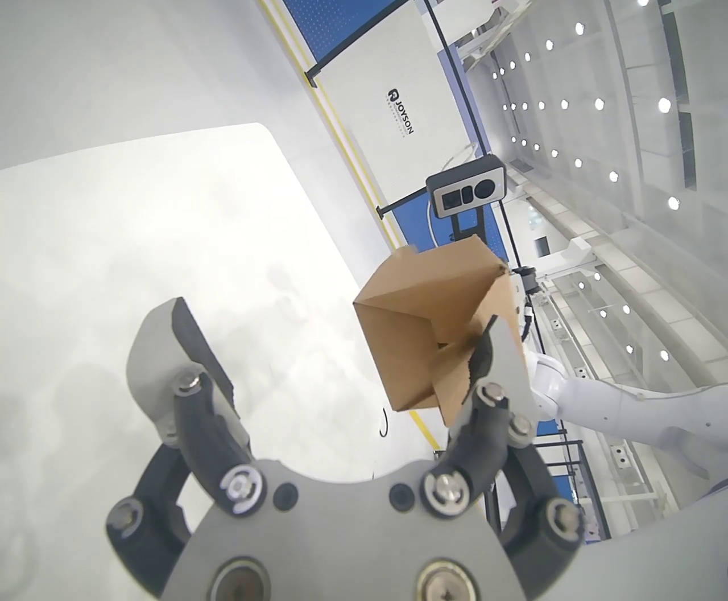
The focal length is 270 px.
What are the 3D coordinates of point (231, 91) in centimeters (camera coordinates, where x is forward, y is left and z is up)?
(144.6, 64.7, 118.7)

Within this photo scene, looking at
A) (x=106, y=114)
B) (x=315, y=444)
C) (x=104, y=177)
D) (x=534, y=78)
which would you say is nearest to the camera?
(x=104, y=177)

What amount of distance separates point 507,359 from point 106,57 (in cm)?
152.7

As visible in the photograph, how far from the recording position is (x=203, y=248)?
313mm

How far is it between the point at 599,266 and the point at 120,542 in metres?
6.82

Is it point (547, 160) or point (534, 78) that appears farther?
point (547, 160)

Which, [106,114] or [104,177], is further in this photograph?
[106,114]

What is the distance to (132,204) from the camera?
0.25 m

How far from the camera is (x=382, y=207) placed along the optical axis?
3038mm

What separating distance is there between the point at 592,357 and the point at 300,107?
608.3 cm

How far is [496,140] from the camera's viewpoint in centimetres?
588.3

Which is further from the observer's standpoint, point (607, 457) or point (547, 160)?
point (547, 160)

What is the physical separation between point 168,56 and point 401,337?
1.72 meters

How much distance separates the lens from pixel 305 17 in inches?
87.73

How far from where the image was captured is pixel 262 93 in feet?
5.65

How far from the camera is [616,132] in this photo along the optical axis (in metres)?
3.84

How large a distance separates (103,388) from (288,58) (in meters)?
3.02

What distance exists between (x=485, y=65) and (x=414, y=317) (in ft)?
24.36

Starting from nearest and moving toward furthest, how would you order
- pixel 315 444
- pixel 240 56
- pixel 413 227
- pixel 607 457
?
1. pixel 315 444
2. pixel 240 56
3. pixel 413 227
4. pixel 607 457

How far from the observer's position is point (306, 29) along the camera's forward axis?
2281mm

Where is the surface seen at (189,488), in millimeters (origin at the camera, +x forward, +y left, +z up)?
(229, 140, -161)

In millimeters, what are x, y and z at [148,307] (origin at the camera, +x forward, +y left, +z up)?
(244, 184, -2)

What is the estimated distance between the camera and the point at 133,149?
10.51 inches
